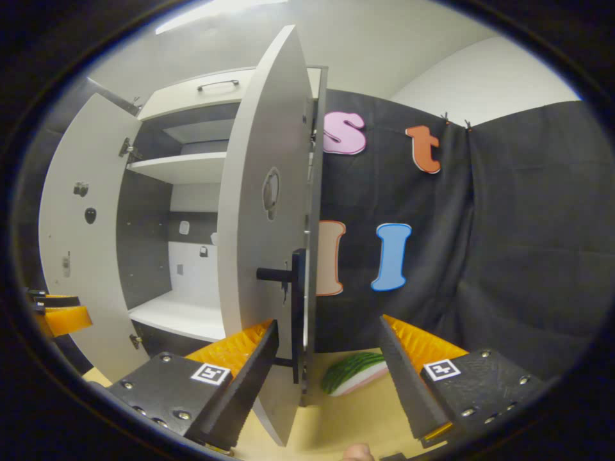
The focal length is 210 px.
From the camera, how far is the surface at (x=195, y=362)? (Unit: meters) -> 0.069 meters
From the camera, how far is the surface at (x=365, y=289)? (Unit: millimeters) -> 760 millimeters
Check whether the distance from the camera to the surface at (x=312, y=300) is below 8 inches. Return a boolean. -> False
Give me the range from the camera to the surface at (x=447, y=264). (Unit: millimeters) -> 735 millimeters
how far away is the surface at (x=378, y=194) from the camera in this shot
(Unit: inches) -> 29.3 inches
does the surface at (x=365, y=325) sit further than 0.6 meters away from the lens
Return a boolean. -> True
